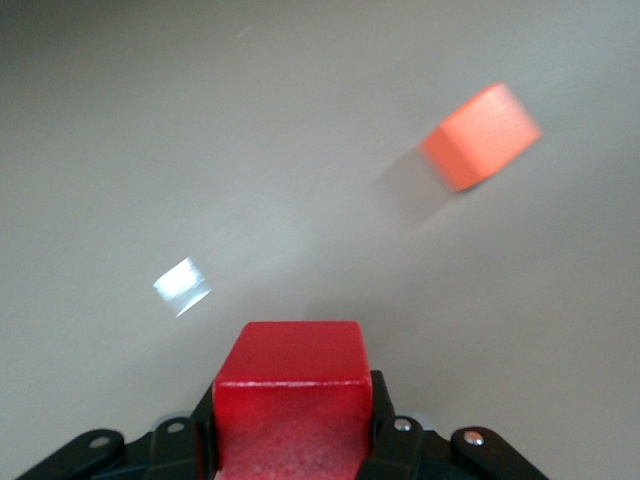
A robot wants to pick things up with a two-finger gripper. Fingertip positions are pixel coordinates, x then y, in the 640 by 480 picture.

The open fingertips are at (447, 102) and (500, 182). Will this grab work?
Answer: Yes

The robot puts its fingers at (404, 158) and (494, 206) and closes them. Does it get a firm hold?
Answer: No

